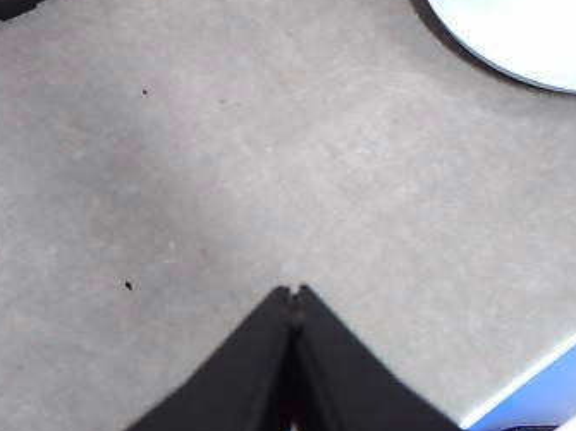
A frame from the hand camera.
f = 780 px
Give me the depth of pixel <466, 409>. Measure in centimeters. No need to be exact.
Close to 40 cm.

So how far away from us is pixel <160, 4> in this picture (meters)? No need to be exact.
I'd estimate 0.49 m.

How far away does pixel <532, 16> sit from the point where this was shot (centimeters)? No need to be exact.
The depth is 49 cm.

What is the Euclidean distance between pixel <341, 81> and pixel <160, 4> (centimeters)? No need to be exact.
That's roughly 13 cm.

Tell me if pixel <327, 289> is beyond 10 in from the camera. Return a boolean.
true

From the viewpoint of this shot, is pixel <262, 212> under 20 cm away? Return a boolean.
false

